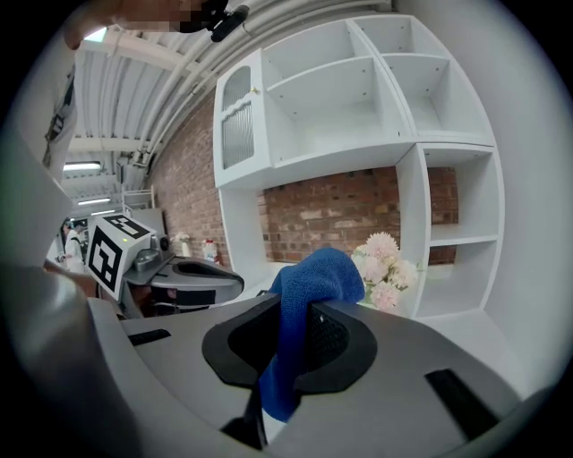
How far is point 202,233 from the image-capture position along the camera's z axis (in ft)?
3.941

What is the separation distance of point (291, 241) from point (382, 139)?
639mm

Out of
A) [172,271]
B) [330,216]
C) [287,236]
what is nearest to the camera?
[172,271]

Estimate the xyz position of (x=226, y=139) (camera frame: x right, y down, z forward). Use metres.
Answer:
(-0.265, -0.352, 0.457)

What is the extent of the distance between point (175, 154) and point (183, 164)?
0.390 m

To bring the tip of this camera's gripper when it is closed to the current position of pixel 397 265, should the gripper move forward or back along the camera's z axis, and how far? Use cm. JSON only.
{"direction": "forward", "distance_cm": 7.0}

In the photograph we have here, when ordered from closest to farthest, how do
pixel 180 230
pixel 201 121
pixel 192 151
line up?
pixel 201 121
pixel 192 151
pixel 180 230

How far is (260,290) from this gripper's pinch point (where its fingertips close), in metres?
0.564

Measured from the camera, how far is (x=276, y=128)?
0.416m

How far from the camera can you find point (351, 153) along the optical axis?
1.057 feet

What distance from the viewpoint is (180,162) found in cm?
127.3

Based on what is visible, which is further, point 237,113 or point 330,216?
point 330,216

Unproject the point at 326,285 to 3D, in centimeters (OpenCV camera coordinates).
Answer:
(2.4, 4.3, 9.2)

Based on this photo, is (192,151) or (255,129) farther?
(192,151)

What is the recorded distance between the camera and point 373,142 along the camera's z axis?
0.270 metres

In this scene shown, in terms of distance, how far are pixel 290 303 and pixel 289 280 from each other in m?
0.017

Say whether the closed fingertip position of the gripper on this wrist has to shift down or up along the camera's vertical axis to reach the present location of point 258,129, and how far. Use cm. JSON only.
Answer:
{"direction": "up", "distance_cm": 37.5}

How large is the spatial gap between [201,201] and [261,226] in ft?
2.495

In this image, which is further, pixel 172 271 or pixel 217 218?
pixel 217 218

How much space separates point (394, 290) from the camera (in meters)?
0.157

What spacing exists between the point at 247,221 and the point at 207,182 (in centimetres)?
75.0

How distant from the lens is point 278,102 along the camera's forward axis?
423 millimetres

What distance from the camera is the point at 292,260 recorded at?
796mm

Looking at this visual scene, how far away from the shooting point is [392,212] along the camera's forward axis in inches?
20.69

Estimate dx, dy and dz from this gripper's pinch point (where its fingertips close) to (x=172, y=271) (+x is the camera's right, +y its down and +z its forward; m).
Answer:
(-0.133, -0.002, 0.016)

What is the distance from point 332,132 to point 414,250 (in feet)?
1.786

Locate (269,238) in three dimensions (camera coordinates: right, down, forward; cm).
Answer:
(-15.1, 7.1, 84.3)
